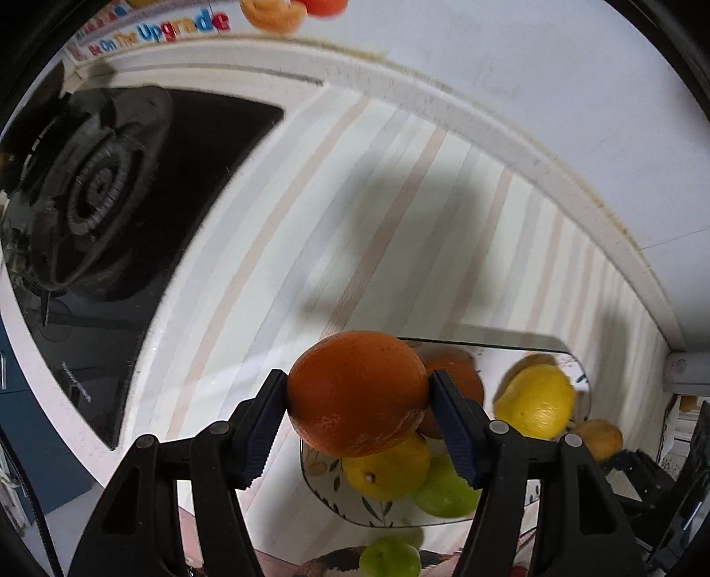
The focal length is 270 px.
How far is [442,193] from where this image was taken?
0.221 m

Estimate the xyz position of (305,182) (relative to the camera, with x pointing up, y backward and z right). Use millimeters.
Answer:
(101, -213, -44)

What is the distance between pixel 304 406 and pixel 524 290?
0.722 feet

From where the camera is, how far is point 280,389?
3.96 inches

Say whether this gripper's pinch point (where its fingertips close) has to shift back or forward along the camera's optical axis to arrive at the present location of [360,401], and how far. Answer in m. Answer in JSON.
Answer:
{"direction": "back", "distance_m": 0.037}

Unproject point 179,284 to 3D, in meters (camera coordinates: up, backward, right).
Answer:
(0.014, -0.195, -0.150)

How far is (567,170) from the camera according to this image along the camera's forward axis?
7.52 inches

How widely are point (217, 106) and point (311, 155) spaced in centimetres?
14.1

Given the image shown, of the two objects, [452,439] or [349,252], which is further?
[349,252]

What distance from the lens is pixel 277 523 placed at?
18.0 centimetres

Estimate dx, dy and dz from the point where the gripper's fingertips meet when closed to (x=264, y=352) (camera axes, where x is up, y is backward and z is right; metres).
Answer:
(-0.003, -0.066, -0.070)

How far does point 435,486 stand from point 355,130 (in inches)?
11.89

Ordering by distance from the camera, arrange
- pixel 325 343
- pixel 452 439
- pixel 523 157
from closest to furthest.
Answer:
1. pixel 452 439
2. pixel 325 343
3. pixel 523 157

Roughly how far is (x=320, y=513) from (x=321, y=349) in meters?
0.185

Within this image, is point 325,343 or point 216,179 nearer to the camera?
point 325,343

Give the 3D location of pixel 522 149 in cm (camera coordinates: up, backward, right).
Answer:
(14.9, -19.9, 16.2)

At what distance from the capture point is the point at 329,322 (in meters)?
0.203

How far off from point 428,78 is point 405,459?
1.014ft

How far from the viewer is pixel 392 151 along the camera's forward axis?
0.222 m

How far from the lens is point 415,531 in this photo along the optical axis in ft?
0.617

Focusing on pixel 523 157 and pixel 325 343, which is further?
pixel 523 157

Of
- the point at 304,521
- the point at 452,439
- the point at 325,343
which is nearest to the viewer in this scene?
the point at 452,439

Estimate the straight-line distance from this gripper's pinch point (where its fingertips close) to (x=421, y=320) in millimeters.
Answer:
95

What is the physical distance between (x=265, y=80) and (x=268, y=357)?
0.986ft

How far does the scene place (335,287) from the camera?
206 mm

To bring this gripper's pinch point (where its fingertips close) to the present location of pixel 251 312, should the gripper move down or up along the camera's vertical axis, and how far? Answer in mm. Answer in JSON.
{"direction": "up", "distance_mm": 27}

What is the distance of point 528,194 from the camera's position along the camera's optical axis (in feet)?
0.758
